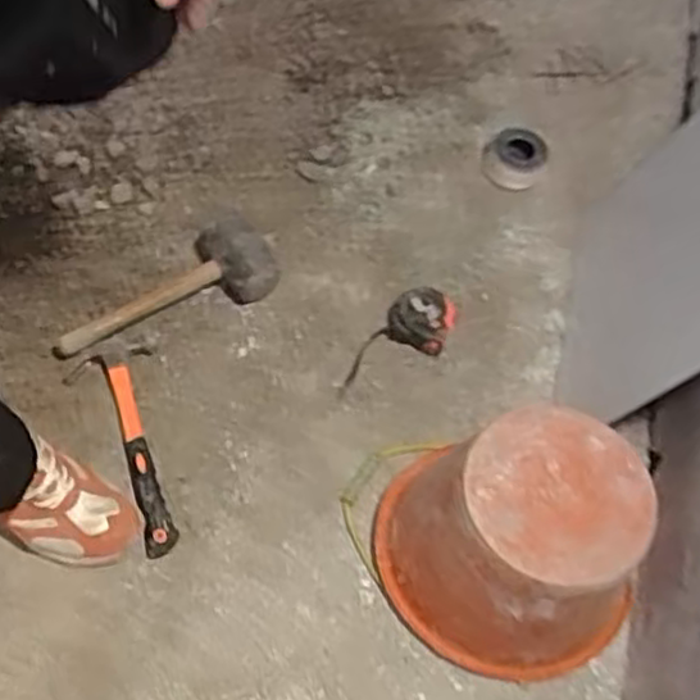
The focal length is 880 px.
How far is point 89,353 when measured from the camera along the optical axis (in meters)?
1.11

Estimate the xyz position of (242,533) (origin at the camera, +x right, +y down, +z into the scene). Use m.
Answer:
(-0.127, 0.218, 1.019)

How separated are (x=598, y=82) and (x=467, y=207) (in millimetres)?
347

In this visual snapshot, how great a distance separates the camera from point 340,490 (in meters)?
1.05

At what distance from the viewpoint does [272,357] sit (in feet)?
3.78

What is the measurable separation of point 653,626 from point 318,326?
0.55 m

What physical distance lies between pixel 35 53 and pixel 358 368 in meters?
0.62

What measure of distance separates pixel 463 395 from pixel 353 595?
0.32 meters

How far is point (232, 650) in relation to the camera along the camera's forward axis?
0.94 m

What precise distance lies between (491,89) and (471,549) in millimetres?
902

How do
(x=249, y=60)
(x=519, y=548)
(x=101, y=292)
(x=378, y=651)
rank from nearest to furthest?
1. (x=519, y=548)
2. (x=378, y=651)
3. (x=101, y=292)
4. (x=249, y=60)

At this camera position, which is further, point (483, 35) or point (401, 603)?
point (483, 35)

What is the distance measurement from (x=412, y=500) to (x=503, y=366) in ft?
0.96

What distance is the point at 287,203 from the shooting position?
1.29 meters

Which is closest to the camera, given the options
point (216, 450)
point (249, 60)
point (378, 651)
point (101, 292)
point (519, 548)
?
point (519, 548)

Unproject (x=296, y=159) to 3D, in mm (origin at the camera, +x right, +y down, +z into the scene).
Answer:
(-82, -274, 1339)

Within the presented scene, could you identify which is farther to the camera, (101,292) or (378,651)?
(101,292)

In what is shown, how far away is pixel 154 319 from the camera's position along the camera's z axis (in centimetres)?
116.0

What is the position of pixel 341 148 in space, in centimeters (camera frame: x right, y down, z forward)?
(-1.6, -29.3, 135.9)

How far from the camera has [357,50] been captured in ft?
4.93

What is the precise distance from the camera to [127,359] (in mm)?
1112

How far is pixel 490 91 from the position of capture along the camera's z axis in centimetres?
150.9

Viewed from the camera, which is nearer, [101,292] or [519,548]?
[519,548]
